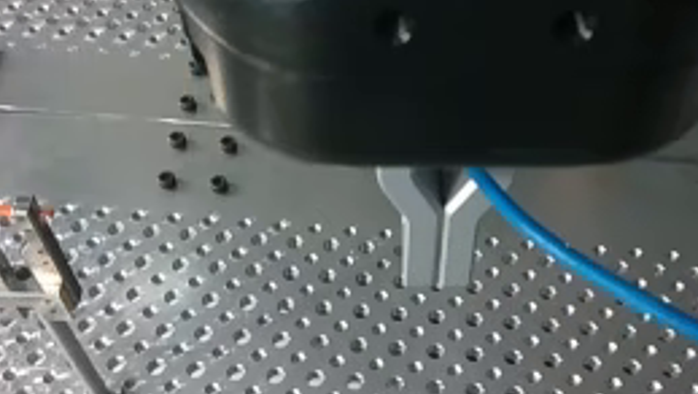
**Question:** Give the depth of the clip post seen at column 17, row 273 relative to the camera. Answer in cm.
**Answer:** 30.4 centimeters

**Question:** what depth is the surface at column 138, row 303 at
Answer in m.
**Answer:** 0.434 meters

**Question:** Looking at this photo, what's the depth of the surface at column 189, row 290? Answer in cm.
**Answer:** 43.9 centimeters

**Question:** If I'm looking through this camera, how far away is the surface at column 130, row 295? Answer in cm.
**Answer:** 43.8 centimeters

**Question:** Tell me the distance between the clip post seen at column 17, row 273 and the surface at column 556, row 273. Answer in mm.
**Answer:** 273 millimeters

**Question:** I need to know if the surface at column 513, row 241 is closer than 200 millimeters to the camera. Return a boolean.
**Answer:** false

